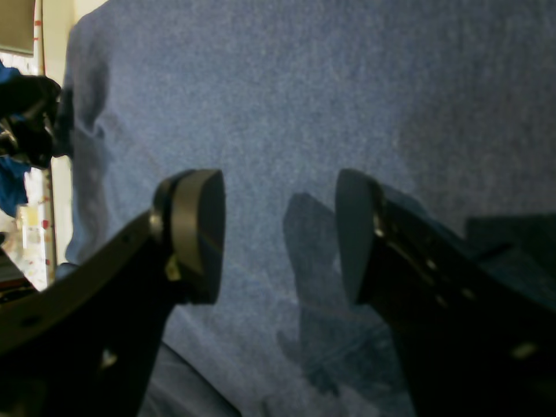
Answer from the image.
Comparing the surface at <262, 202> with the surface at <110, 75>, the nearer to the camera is the surface at <262, 202>.
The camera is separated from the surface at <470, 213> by 108mm.
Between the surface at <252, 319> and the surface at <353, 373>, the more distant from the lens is the surface at <252, 319>.
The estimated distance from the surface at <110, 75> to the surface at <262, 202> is 191mm.
